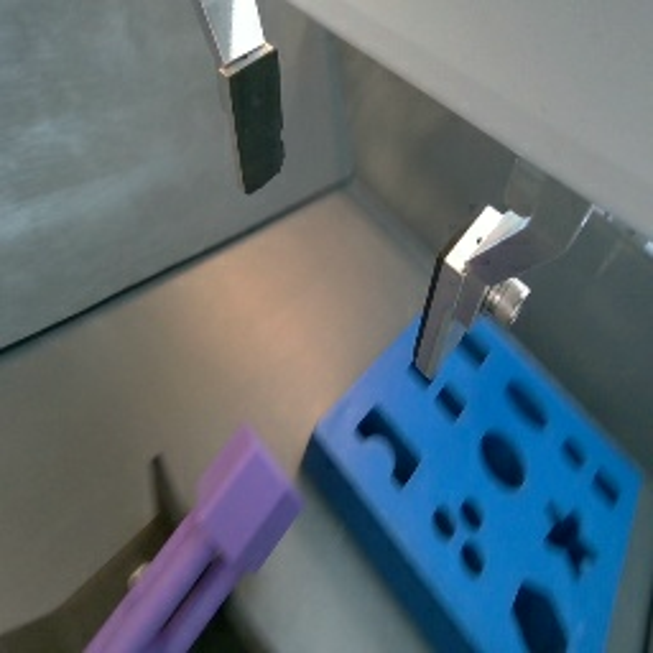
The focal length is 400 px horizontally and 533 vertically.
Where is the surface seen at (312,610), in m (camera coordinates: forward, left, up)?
(0.294, 0.005, -0.158)

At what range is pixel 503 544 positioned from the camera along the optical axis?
0.998 feet

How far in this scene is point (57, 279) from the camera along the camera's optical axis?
1.148 feet

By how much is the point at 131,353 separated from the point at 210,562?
19.6cm

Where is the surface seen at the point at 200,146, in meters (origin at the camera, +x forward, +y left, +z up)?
(0.439, 0.131, 0.149)

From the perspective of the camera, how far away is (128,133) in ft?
1.281

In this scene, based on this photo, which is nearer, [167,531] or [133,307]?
[167,531]

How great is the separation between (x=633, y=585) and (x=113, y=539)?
18.06 inches

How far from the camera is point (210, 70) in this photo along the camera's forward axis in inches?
17.63

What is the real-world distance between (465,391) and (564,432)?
10.5 cm

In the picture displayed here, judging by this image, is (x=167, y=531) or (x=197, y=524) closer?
(x=197, y=524)

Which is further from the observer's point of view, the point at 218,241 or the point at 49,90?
the point at 218,241

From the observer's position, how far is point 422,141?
1.713 feet

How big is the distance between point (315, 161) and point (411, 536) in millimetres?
392

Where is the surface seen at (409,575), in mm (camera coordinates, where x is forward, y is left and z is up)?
(287, -65, -135)

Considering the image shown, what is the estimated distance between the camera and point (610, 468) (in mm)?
373

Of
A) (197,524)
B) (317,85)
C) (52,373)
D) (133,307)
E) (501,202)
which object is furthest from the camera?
(317,85)

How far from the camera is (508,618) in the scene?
27.6 centimetres

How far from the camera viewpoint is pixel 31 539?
27.1 cm

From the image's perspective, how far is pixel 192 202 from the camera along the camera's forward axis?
0.432 meters

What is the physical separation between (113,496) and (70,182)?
0.705 ft

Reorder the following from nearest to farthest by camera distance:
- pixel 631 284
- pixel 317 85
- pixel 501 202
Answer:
1. pixel 631 284
2. pixel 501 202
3. pixel 317 85

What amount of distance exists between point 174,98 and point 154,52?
37 millimetres
